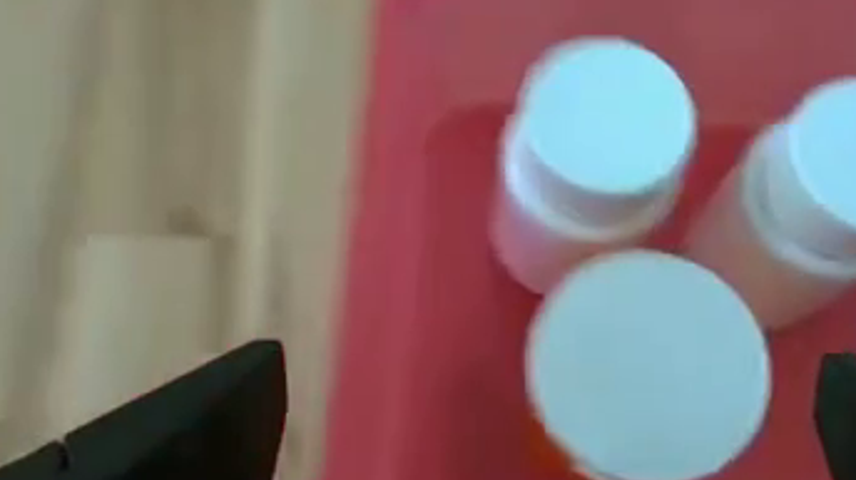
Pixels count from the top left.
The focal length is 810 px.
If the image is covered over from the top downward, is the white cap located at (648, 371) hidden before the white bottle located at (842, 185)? No.
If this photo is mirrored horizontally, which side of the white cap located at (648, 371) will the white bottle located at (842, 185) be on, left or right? Left.
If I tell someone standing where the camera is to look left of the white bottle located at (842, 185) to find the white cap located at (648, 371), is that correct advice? Yes.
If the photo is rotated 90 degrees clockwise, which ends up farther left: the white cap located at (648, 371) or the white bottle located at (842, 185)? The white cap.
